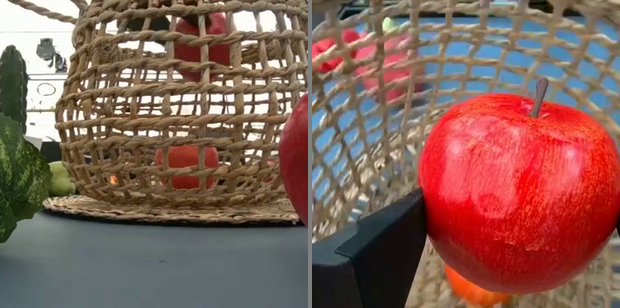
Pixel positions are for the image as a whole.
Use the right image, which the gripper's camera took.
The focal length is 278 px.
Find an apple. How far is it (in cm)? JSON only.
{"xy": [521, 193], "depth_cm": 8.4}
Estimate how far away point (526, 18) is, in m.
0.19
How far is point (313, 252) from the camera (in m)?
0.06
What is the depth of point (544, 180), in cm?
8.4
